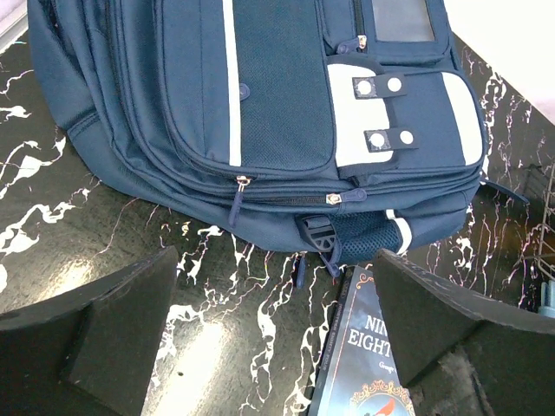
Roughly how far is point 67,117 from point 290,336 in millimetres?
270

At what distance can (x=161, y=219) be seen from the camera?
12.00 inches

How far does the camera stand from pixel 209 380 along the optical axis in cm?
29.3

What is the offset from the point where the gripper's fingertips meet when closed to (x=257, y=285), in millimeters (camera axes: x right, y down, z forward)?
(-18, 53, 178)

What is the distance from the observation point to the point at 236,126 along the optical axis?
0.281 meters

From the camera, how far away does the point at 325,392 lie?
317mm

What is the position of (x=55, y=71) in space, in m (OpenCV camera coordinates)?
(-0.165, -0.104, 0.248)

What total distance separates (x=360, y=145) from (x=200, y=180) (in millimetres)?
162

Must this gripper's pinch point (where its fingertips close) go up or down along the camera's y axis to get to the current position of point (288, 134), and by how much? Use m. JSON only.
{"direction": "up", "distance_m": 0.087}

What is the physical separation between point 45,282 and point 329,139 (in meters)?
0.269

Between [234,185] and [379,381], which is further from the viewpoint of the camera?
[379,381]

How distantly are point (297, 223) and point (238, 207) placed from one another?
62mm

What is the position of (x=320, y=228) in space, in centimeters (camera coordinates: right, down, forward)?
(3.8, 1.6, 30.9)

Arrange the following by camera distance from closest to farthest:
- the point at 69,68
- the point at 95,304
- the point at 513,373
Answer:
the point at 513,373
the point at 95,304
the point at 69,68

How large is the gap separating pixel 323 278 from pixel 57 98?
28.3 cm

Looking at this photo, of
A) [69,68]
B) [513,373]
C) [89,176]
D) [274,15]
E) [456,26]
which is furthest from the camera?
[456,26]

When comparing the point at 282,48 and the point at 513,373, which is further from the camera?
the point at 282,48

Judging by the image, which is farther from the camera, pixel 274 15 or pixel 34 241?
pixel 274 15

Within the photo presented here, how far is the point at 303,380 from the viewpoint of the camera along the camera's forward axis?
32.5 centimetres

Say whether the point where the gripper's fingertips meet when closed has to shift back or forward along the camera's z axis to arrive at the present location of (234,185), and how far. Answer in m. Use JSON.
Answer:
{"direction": "forward", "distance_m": 0.138}

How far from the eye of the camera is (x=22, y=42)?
11.43 inches

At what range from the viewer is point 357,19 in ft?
1.186

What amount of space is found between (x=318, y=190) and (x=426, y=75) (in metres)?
0.195

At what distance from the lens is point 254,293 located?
324 millimetres

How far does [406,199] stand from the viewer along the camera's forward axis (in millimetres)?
348

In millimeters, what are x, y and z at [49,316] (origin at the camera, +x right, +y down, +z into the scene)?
(-50, 23, 73)

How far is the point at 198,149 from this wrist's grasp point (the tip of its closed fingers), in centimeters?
15.1
